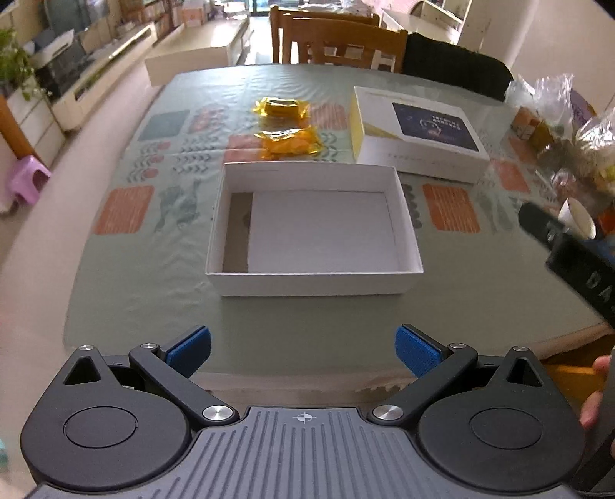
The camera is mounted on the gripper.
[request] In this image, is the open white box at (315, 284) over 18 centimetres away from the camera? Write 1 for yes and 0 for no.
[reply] 1
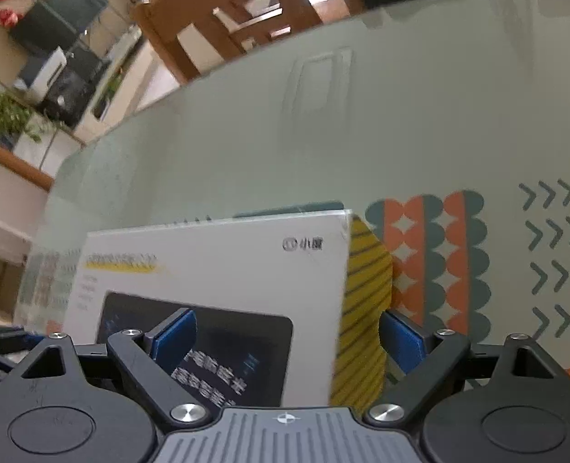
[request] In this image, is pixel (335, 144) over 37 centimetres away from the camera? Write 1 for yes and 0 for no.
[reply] 0
